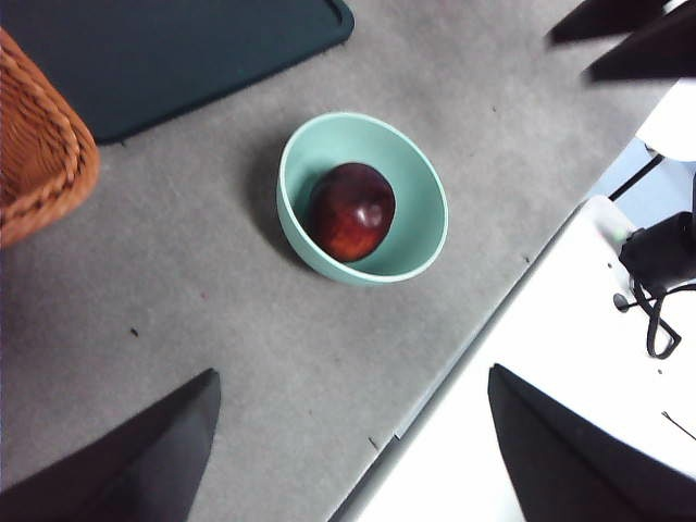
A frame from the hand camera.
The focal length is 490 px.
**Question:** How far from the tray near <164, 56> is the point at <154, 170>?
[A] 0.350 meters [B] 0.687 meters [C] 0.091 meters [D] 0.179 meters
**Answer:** [C]

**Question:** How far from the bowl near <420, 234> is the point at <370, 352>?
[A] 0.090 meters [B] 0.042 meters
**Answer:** [A]

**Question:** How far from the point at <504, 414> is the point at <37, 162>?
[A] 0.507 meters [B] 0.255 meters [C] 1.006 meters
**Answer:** [B]

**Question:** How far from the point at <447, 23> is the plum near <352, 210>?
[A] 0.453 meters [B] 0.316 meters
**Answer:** [B]

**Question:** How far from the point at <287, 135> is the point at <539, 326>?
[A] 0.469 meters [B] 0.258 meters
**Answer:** [B]

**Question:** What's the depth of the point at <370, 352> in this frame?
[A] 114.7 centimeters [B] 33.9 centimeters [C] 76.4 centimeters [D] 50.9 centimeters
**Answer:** [B]

